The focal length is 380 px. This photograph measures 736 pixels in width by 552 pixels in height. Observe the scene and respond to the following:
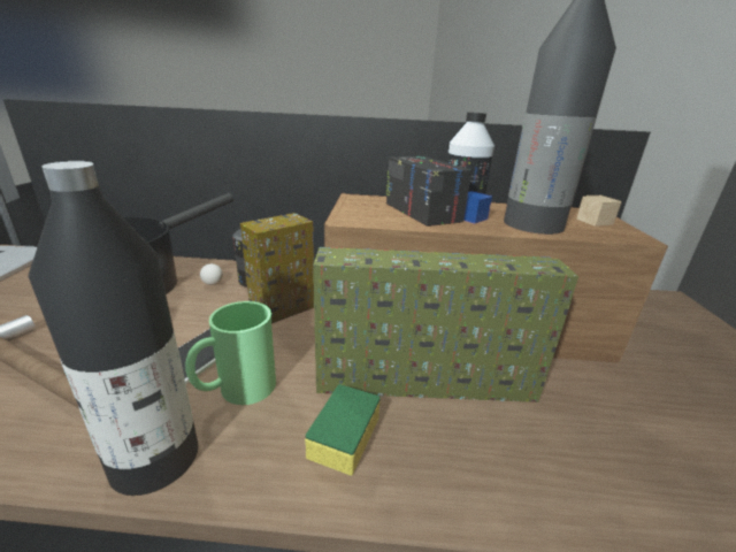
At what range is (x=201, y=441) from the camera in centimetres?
43.3

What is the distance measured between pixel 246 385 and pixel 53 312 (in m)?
0.236

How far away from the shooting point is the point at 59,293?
27.2 cm

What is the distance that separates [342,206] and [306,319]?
0.689 ft

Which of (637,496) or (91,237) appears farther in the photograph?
(637,496)

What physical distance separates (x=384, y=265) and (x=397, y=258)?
0.027 meters

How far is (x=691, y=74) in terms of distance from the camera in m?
1.966

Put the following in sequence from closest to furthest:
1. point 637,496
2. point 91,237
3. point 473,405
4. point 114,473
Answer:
1. point 91,237
2. point 114,473
3. point 637,496
4. point 473,405

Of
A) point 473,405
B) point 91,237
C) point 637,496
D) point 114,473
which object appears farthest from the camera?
point 473,405

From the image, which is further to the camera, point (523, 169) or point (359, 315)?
point (523, 169)

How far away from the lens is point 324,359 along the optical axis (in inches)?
19.01

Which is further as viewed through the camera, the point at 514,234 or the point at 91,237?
the point at 514,234

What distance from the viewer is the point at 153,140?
110.7 centimetres

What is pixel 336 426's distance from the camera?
413 mm

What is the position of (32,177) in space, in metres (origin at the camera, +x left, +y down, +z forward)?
(1.055, -0.309, 1.183)

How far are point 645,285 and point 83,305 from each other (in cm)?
66.1

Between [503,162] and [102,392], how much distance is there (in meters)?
1.050

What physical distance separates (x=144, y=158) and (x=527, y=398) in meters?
1.204

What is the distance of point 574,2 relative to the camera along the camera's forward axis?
45.0cm

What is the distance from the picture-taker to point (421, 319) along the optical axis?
0.455 metres

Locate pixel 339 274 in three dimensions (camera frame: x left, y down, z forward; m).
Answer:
(0.032, -0.002, 0.430)

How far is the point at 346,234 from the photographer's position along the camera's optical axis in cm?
53.4

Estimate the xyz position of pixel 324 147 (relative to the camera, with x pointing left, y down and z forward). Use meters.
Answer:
(0.124, -0.369, 1.081)
